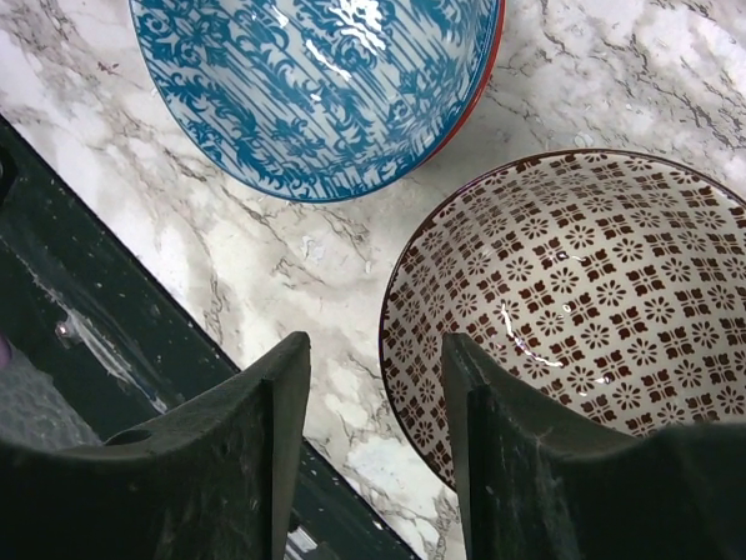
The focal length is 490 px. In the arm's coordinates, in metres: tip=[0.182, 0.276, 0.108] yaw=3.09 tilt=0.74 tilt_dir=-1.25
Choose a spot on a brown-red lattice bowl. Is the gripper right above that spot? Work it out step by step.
Brown-red lattice bowl: pixel (594, 299)
Going straight down, the gripper lands at: (379, 336)
Error right in the image ≈ 0.066 m
Error up in the image ≈ 0.001 m
Image right, in the arm's axes = (cos(yaw), sin(yaw)) = (cos(3.09), sin(3.09)) = (-0.999, 0.052)
Image up, in the arm's axes = (-sin(yaw), cos(yaw)) = (-0.052, -0.999)
Move = error right × image right + error up × image up = 0.066 × (-0.999, 0.052) + 0.001 × (-0.052, -0.999) = (-0.066, 0.002) m
Goal = tip + move = (0.182, 0.276) + (-0.066, 0.002) = (0.116, 0.278) m
Length of the move = √((-0.066)² + 0.002²) = 0.066 m
Lined up (within 0.02 m)? 0.066 ≥ 0.02, so no
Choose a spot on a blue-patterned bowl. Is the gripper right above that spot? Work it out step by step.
Blue-patterned bowl: pixel (316, 86)
Going straight down, the gripper lands at: (379, 336)
Error right in the image ≈ -0.040 m
Error up in the image ≈ 0.083 m
Image right, in the arm's axes = (cos(yaw), sin(yaw)) = (cos(3.09), sin(3.09)) = (-0.999, 0.052)
Image up, in the arm's axes = (-sin(yaw), cos(yaw)) = (-0.052, -0.999)
Move = error right × image right + error up × image up = -0.040 × (-0.999, 0.052) + 0.083 × (-0.052, -0.999) = (0.036, -0.085) m
Goal = tip + move = (0.182, 0.276) + (0.036, -0.085) = (0.218, 0.191) m
Length of the move = √(0.036² + (-0.085)²) = 0.092 m
Lined up (within 0.02 m)? 0.092 ≥ 0.02, so no
